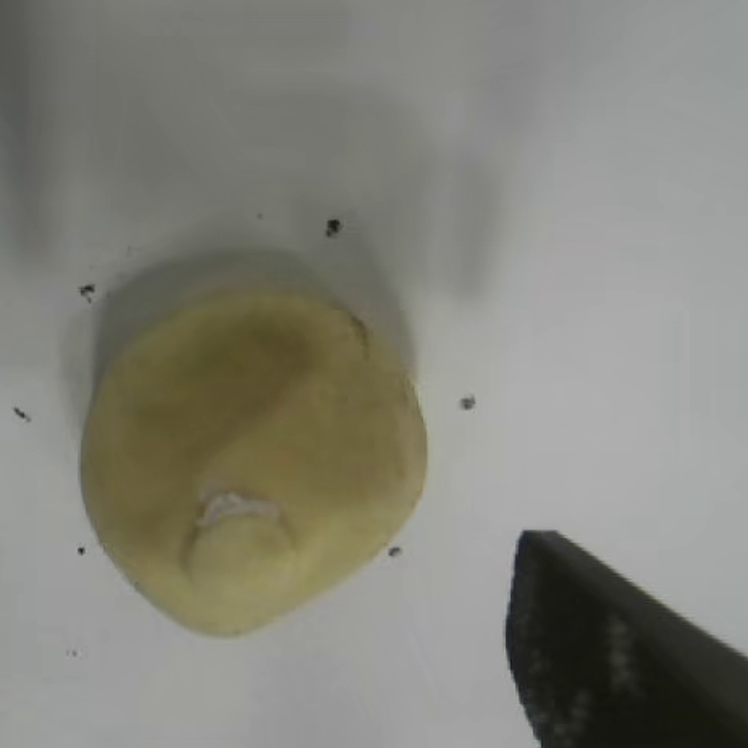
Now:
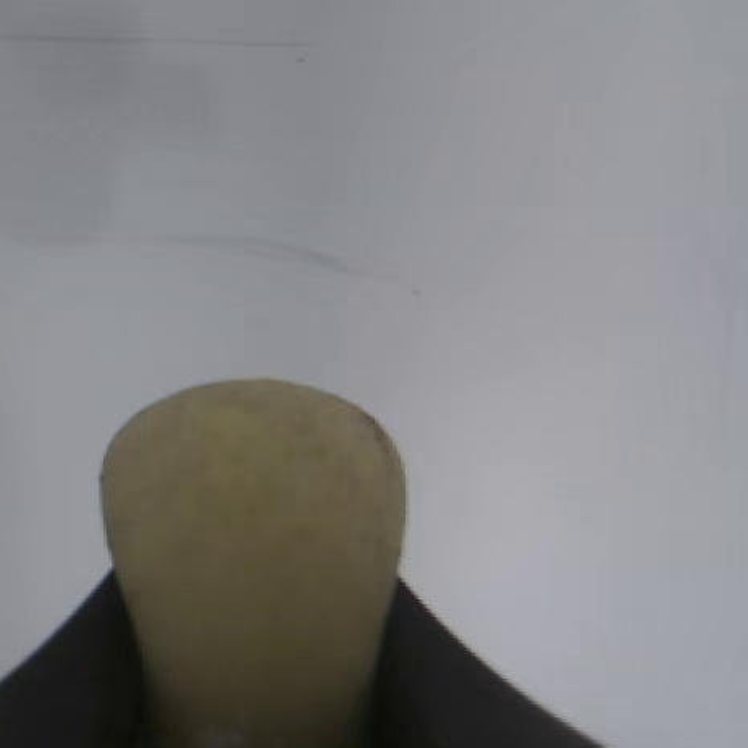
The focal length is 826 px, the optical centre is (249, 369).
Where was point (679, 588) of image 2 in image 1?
out of view
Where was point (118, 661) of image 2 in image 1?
on the gripper
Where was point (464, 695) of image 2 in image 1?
on the gripper
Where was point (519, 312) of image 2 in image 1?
out of view
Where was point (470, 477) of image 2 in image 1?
[682, 280]
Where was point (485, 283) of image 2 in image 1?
out of view
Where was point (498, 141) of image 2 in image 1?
out of view
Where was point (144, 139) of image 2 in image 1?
out of view
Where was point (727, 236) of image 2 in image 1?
out of view
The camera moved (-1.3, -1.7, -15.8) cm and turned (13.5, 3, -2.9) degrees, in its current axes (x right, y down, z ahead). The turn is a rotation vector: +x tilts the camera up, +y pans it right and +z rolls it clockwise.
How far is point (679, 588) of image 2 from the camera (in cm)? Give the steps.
Match in image 1: out of view, so can't triangulate
Estimated depth ≈ 32.0 cm
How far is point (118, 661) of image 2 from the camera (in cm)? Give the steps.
Match in image 1: it moves with the camera, so can't triangulate
Estimated depth ≈ 8.2 cm
